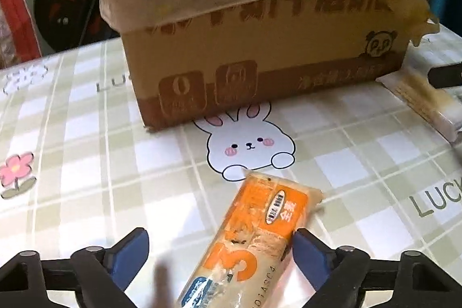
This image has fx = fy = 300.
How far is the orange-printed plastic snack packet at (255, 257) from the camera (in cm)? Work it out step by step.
True size ≈ 4.0 cm
Opposite edges: (216, 236), (281, 272)
Size in pixels = √((281 − 216)² + (272 − 236)²) = 74 px
Distance = focal length × true size / size in pixels = 300 × 4.0 / 74 = 16.2 cm
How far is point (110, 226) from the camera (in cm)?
19.8
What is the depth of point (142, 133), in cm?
25.8
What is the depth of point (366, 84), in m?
0.30
